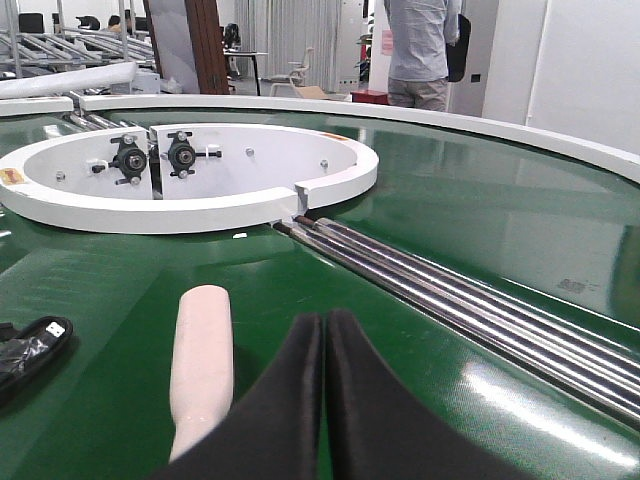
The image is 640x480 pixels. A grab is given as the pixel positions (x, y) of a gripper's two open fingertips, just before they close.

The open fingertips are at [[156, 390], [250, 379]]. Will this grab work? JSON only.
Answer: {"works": true}

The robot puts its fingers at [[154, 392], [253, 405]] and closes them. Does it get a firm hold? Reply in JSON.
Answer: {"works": true}

